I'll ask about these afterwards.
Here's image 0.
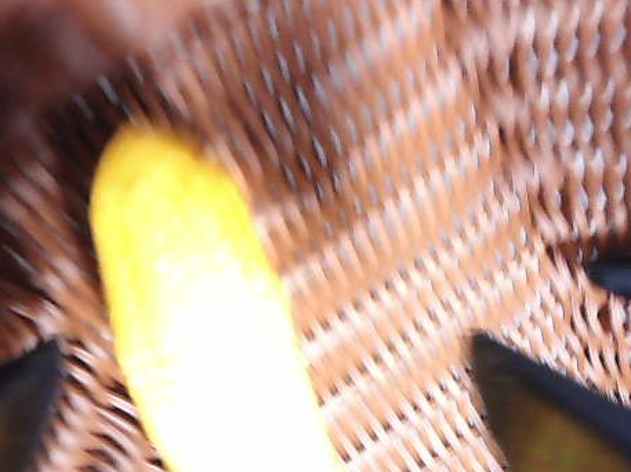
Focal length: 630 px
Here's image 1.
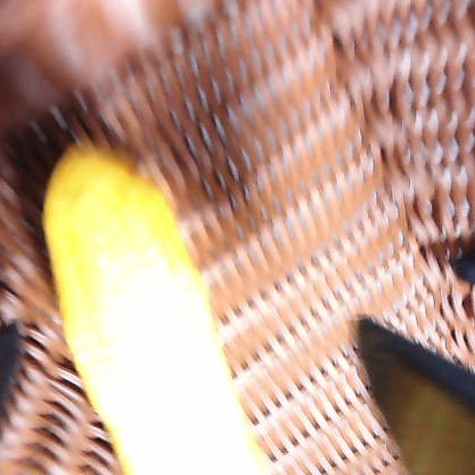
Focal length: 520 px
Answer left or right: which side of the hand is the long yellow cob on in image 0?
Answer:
Left
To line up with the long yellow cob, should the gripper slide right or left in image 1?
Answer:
Left
